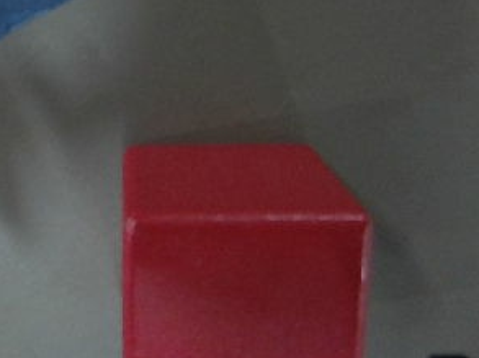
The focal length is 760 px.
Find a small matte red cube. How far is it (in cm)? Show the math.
Position in the image: (244, 236)
Opposite edges: (123, 287), (365, 287)
Size in pixels = 365 − 123 = 242 px
Real size ≈ 4.7 cm
Distance = focal length × real size / size in pixels = 760 × 4.7 / 242 = 14.8 cm
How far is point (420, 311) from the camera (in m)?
0.21
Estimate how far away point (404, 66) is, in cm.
19.0
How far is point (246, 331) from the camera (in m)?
0.15
